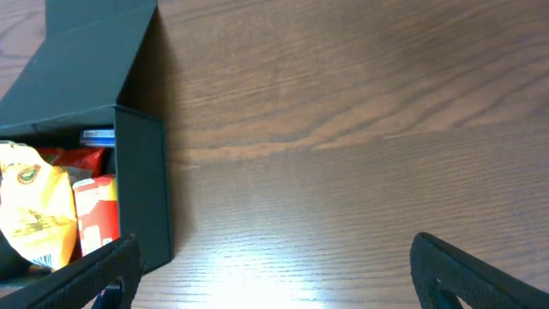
The yellow snack packet lies ahead of the gripper tips, along the gripper axis, by 179 mm.
The left/right displacement of the yellow snack packet relative to the tool tip is 267 mm left.
